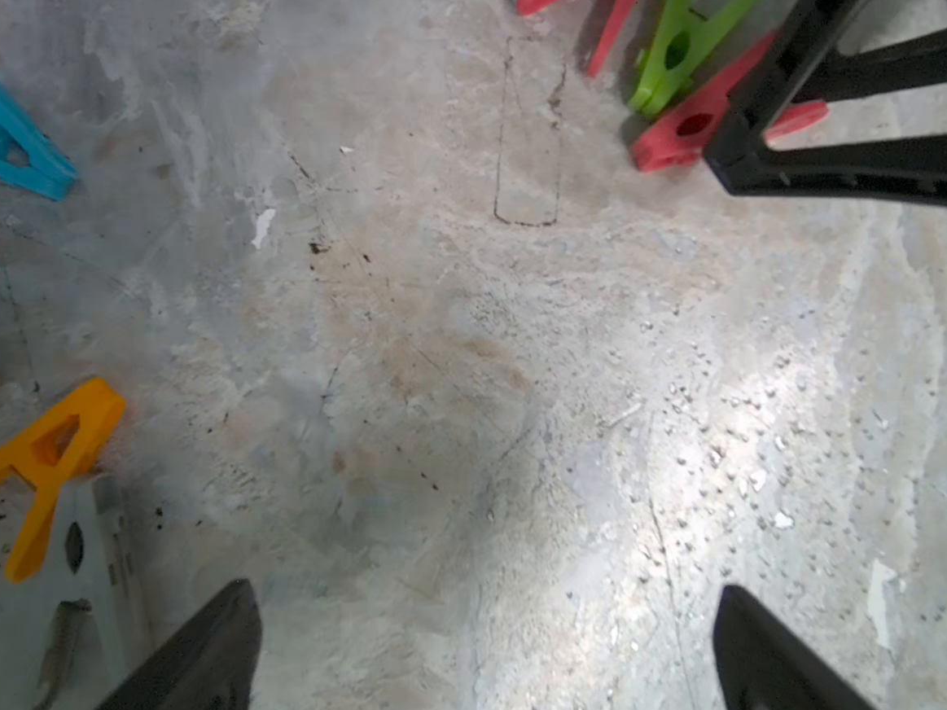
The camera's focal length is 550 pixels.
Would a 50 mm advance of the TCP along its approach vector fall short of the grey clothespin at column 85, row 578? no
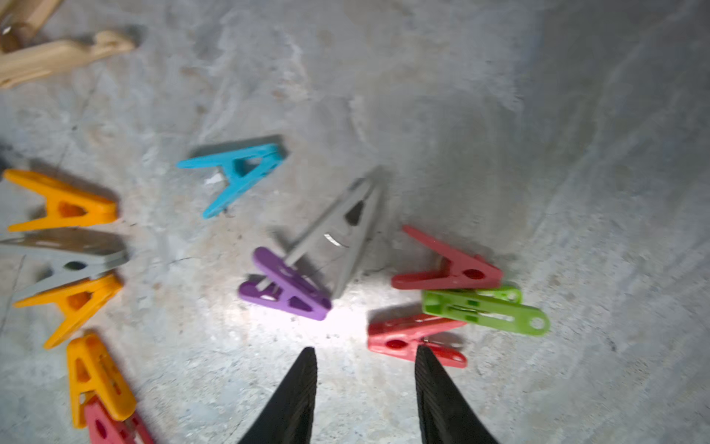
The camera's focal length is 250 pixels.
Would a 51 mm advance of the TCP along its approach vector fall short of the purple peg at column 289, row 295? no
